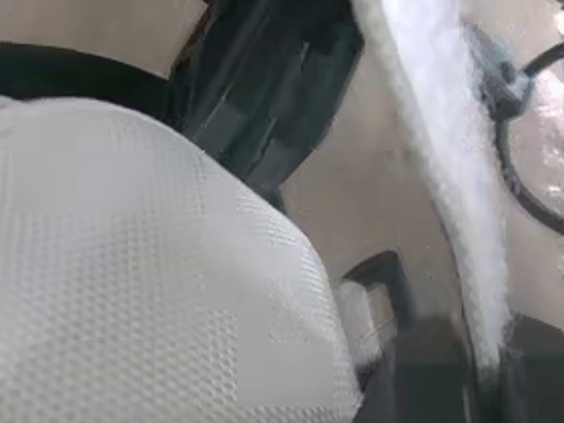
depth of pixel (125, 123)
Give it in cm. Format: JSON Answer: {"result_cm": 13.4}
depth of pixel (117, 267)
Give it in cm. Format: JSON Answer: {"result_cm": 10.3}
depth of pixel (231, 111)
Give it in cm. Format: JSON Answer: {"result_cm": 16.7}
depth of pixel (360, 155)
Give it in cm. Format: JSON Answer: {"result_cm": 27.2}
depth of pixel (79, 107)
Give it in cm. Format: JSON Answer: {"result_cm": 13.1}
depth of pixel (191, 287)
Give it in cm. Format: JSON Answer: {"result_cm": 10.6}
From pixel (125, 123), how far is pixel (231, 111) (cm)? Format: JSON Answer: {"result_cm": 3.6}
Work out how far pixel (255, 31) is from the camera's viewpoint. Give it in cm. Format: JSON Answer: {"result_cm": 17.2}
